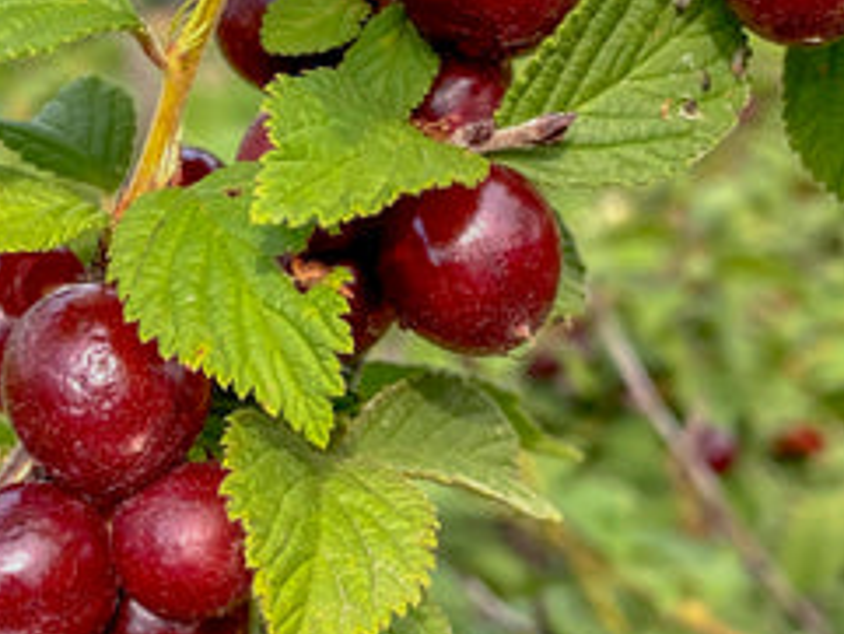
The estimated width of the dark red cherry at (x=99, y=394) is 0.6in.
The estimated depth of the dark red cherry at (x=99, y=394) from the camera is 5.6in.
